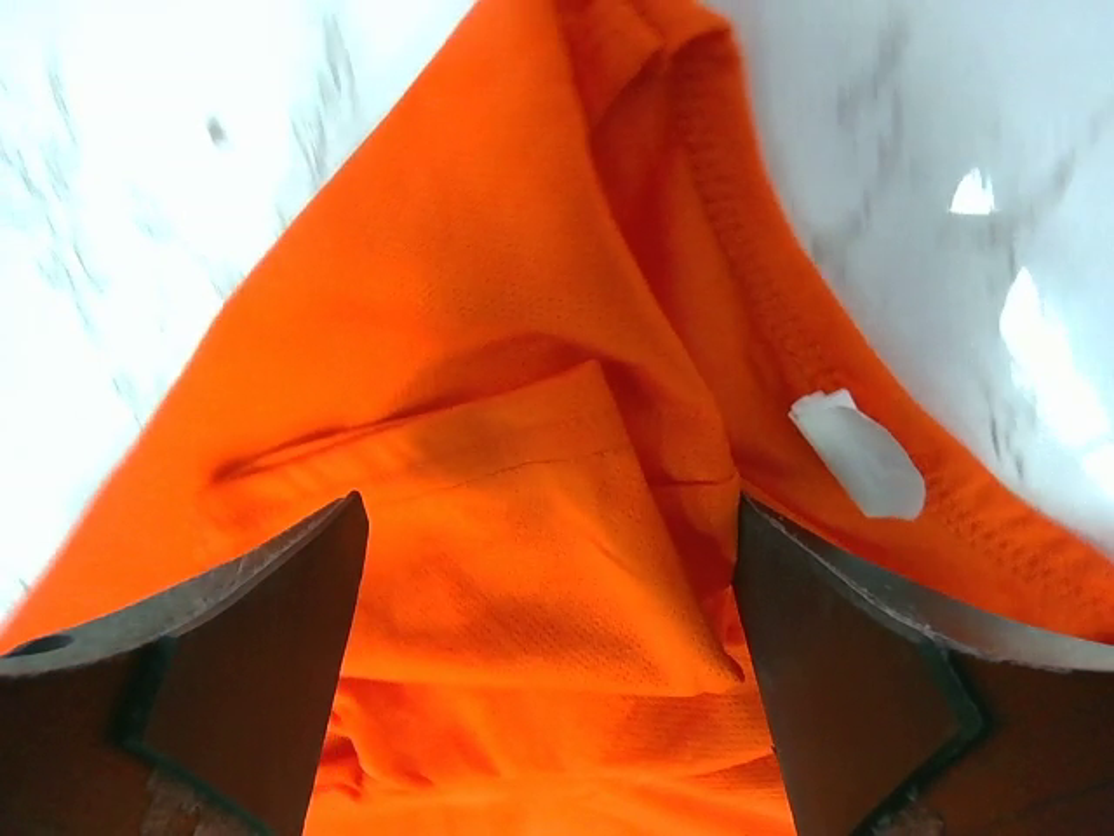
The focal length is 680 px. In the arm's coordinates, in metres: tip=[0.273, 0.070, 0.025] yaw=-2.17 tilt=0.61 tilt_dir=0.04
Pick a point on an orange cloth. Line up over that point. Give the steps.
Orange cloth: pixel (543, 326)
Going straight down, the gripper lands at: (545, 514)
Offset right in the picture ≈ 0.001 m
Offset up in the picture ≈ 0.042 m
Picture right, in the arm's axes = (cos(yaw), sin(yaw)) = (cos(-2.17), sin(-2.17)) = (-0.564, -0.826)
Picture up, in the arm's axes = (-sin(yaw), cos(yaw)) = (0.826, -0.564)
Move = offset right × picture right + offset up × picture up = 0.001 × (-0.564, -0.826) + 0.042 × (0.826, -0.564) = (0.034, -0.025) m
New position = tip + move = (0.273, 0.070) + (0.034, -0.025) = (0.307, 0.045) m
Distance to move = √(0.034² + (-0.025)²) = 0.042 m
Lined up already (within 0.02 m)? 0.042 ≥ 0.02, so no
